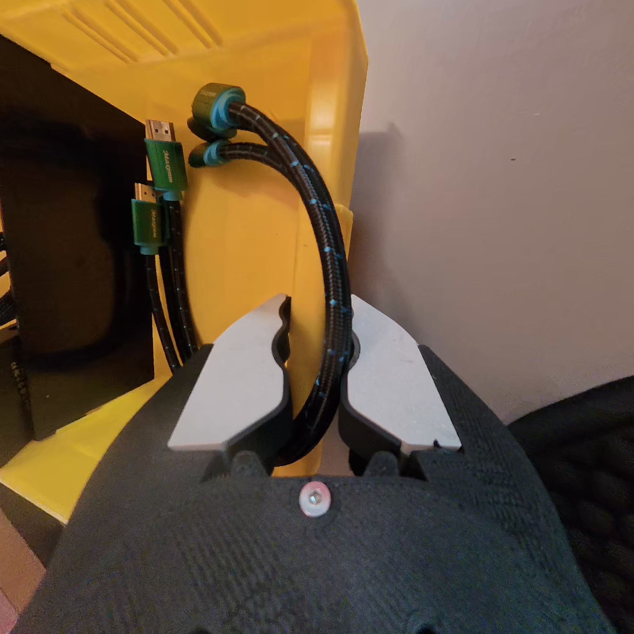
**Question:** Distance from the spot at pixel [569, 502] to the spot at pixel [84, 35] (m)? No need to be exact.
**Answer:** Estimated: 0.29 m.

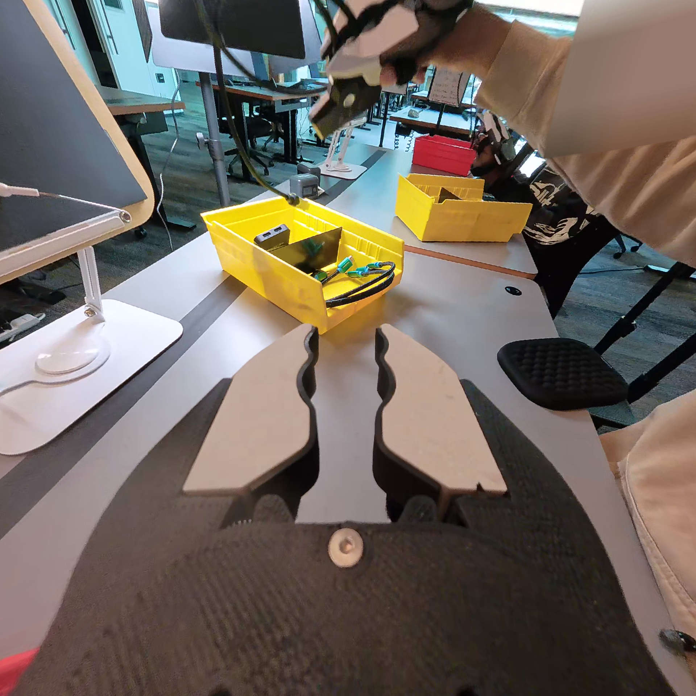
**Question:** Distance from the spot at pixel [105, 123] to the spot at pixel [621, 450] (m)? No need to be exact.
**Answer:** Estimated: 0.73 m.

